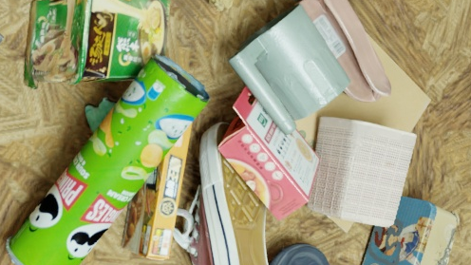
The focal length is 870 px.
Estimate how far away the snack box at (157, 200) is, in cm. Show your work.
Endpoints: (191, 124), (165, 259)
Physical size: about 14.1 cm
Size in pixels = sqrt((191 - 165)^2 + (259 - 124)^2) = 137 px
Distance = focal length * physical size / size in pixels = 870 * 14.1 / 137 = 89.5 cm
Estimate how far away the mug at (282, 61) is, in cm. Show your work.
Endpoints: (262, 29), (322, 108)
Physical size: about 10.7 cm
Size in pixels = sqrt((322 - 262)^2 + (108 - 29)^2) = 99 px
Distance = focal length * physical size / size in pixels = 870 * 10.7 / 99 = 94.0 cm
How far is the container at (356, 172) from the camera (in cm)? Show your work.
Endpoints: (369, 122), (351, 221)
Physical size: about 11.6 cm
Size in pixels = sqrt((369 - 351)^2 + (221 - 122)^2) = 101 px
Distance = focal length * physical size / size in pixels = 870 * 11.6 / 101 = 99.9 cm
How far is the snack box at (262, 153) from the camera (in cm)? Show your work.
Endpoints: (233, 108), (308, 196)
Physical size: about 12.4 cm
Size in pixels = sqrt((308 - 233)^2 + (196 - 108)^2) = 116 px
Distance = focal length * physical size / size in pixels = 870 * 12.4 / 116 = 93.0 cm
